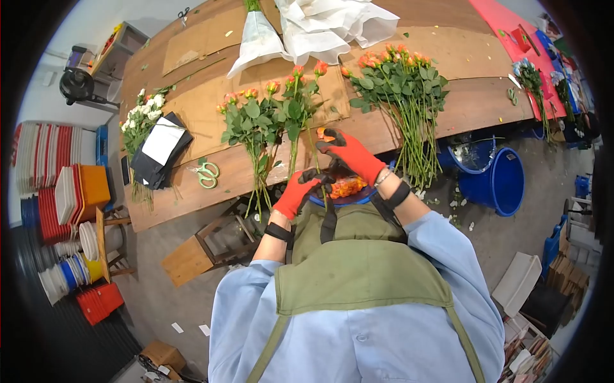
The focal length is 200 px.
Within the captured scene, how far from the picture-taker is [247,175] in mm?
642

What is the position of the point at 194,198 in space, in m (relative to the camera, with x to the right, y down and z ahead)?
(-0.438, 0.012, 0.666)

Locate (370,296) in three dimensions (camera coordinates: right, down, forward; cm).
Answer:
(8.5, 13.9, 23.3)

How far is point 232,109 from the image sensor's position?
59.2 cm

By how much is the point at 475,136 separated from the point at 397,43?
799 mm

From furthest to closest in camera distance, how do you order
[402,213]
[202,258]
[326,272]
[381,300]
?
[202,258] > [402,213] > [326,272] > [381,300]

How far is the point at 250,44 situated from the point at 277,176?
480mm

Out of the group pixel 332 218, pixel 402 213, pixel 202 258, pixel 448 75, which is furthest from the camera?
pixel 202 258

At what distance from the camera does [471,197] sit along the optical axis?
3.896 feet

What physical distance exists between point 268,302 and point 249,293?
0.268ft

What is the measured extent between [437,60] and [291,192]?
789 mm

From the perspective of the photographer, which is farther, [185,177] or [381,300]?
[185,177]

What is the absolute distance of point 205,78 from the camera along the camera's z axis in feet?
2.037

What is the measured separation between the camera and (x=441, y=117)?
56.4 centimetres

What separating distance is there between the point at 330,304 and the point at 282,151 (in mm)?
510

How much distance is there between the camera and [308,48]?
1.565ft

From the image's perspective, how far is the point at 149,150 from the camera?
55.2 centimetres

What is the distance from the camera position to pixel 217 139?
639 mm

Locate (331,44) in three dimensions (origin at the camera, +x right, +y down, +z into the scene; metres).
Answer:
(0.073, -0.479, 0.482)

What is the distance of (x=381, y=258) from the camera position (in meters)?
0.282

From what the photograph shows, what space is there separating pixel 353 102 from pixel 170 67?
0.897 m

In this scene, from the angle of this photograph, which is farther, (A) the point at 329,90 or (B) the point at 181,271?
(B) the point at 181,271
